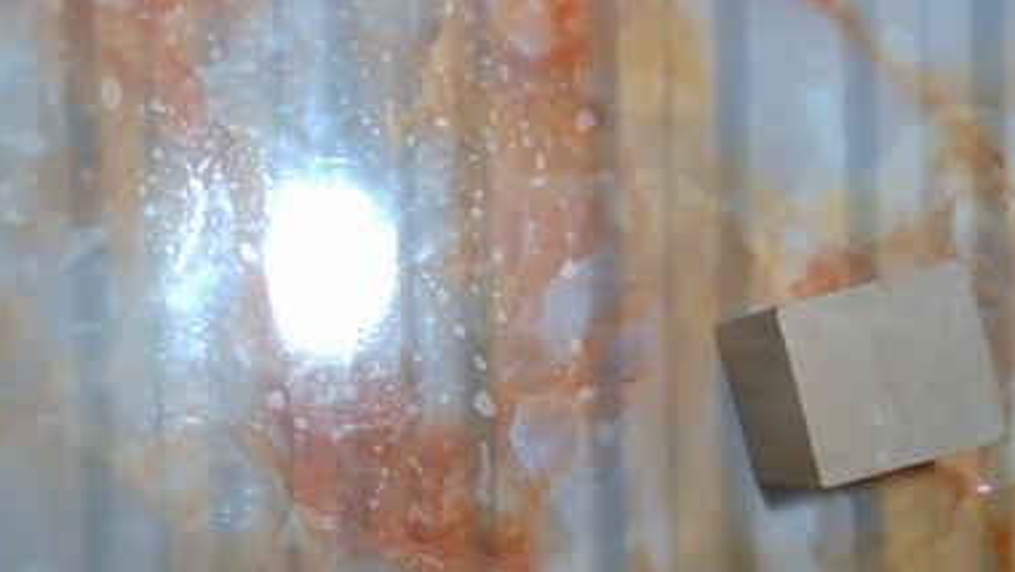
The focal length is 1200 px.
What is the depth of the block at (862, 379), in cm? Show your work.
Physical size ≈ 5.6 cm
Endpoints: (839, 293), (887, 471)
Apparent size = sqrt((887 - 839)^2 + (471 - 293)^2) = 184 px
Depth = focal length * physical size / apparent size = 1200 * 5.6 / 184 = 36.5 cm
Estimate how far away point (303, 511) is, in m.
0.43
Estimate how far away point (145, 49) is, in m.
0.43
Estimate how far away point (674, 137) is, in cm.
42.6
